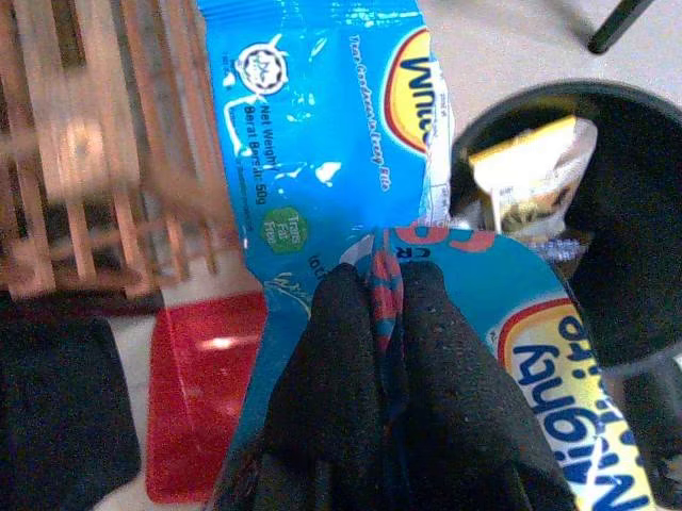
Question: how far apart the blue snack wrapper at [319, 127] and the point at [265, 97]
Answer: 0.015 m

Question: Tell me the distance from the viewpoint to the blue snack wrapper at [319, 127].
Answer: 0.110 m

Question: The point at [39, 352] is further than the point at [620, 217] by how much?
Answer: 0.098 m

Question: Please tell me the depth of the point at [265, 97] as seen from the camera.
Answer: 0.108 m

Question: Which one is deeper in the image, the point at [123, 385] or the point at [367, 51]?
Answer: the point at [123, 385]

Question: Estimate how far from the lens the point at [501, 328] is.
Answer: 0.102 m

